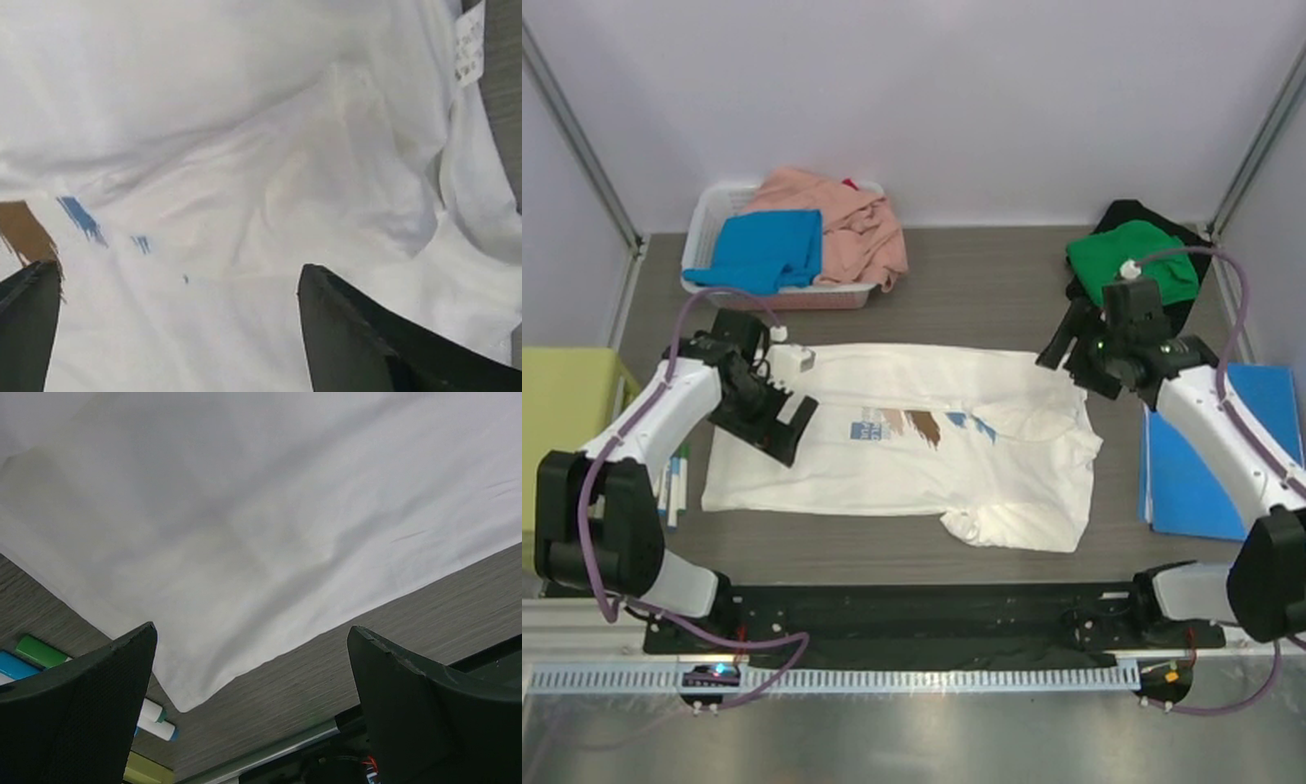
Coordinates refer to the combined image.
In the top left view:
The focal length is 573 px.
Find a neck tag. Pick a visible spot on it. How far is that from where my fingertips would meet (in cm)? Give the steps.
Where the fingertips would meet: pixel (176, 275), depth ~ 14.9 cm
Neck tag: pixel (470, 44), depth ~ 22.7 cm
Ahead = object depth - fingertip depth = 22.7 - 14.9 = 7.8 cm
Right of the fingertips ~ 11.6 cm
Down from the fingertips ~ -8.3 cm
Distance = sqrt(ahead**2 + right**2 + down**2) = sqrt(7.8**2 + 11.6**2 + (-8.3)**2) = 16.3 cm
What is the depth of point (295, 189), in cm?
27.4
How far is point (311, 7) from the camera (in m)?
0.253
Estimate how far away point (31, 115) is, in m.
0.338
